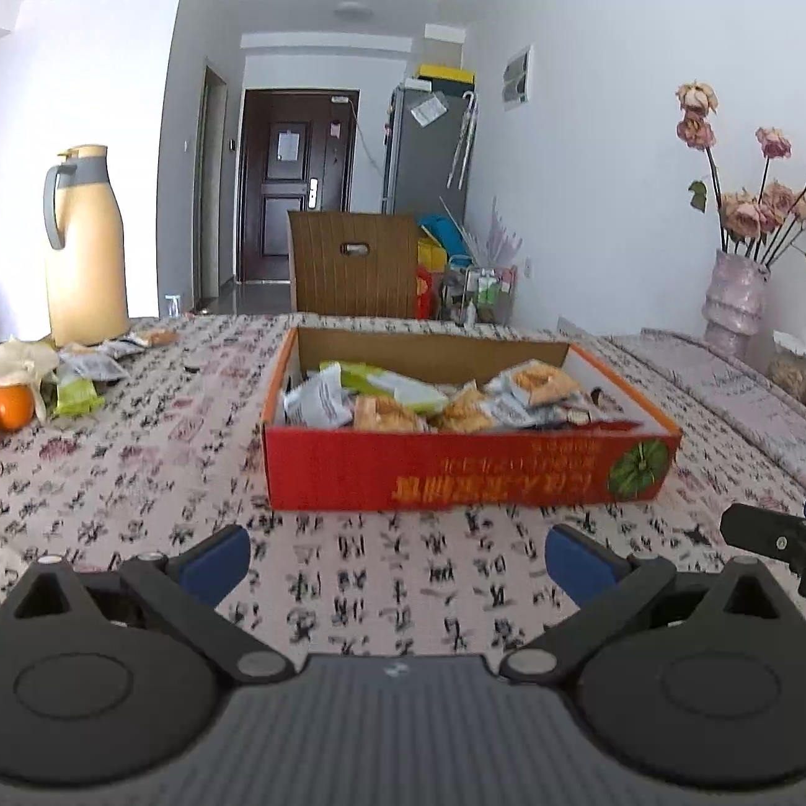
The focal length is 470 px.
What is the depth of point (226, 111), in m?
3.277
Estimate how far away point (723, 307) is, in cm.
71.4
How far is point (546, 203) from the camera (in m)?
1.795
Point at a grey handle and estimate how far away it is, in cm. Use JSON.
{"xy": [54, 233], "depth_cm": 47.5}
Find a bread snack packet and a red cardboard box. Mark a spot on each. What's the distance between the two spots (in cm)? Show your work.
Bread snack packet: at (384, 415), depth ≈ 32.2 cm
Red cardboard box: at (340, 471), depth ≈ 30.1 cm
Difference across the image ≈ 4.6 cm
Depth difference = 32.2 - 30.1 = 2.1 cm
Distance = √(difference across the image² + depth difference²) = √(4.6² + 2.1²) = 5.1 cm
